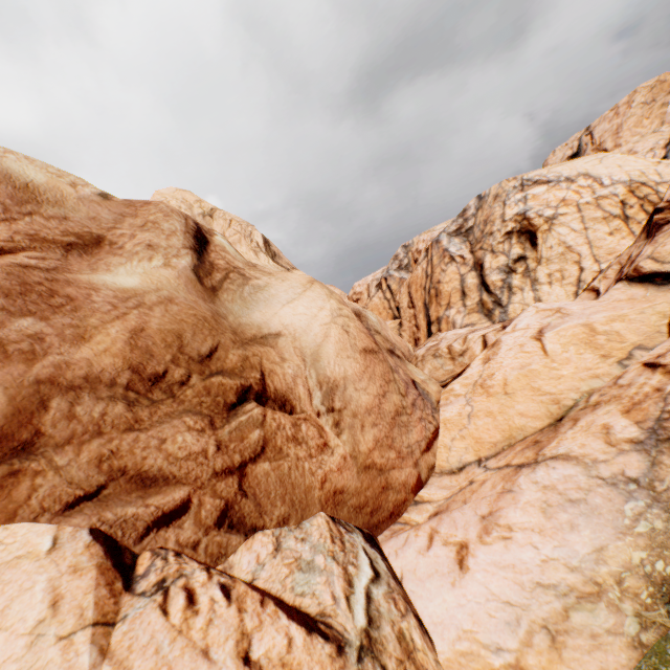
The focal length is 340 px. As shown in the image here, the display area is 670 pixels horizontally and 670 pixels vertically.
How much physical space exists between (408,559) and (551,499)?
3304 millimetres

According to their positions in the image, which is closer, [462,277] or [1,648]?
[1,648]

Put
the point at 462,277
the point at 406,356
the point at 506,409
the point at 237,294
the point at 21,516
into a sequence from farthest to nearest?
the point at 462,277 → the point at 406,356 → the point at 506,409 → the point at 237,294 → the point at 21,516

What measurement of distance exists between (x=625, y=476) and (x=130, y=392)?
934 centimetres

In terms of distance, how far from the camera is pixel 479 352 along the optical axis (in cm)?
1326

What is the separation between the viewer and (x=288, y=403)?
24.4ft

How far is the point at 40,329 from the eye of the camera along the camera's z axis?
552 centimetres

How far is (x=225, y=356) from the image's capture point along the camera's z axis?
7.03m

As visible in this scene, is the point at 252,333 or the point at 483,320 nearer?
the point at 252,333

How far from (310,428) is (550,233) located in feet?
69.9

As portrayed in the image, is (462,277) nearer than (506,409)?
No

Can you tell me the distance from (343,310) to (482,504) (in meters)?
5.96

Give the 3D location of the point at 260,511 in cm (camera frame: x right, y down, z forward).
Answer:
(-147, 345, 656)

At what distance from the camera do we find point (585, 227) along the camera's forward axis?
65.2 ft

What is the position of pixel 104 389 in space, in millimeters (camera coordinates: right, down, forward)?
(-3900, 929, 5660)

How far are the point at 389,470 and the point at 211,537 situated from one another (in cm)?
461

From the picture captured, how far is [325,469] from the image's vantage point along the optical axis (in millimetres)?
7453

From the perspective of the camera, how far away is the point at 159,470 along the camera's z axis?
5.67 m

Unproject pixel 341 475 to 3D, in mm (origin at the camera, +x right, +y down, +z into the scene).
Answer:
(157, 3241, 7711)

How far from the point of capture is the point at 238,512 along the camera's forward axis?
6.33 metres

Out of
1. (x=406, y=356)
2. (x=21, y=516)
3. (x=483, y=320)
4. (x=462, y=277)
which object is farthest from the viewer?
(x=462, y=277)

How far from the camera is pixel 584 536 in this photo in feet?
20.3

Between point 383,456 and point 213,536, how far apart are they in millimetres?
4368
